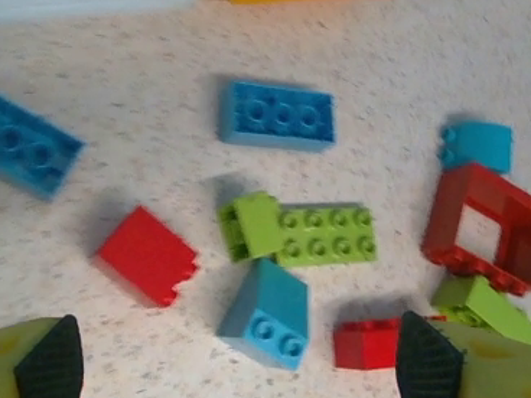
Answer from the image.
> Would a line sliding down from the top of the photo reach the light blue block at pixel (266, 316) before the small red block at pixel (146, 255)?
No
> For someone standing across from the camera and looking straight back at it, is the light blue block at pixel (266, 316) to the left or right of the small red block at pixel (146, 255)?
Left
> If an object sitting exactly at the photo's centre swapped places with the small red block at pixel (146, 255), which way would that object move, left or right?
Left
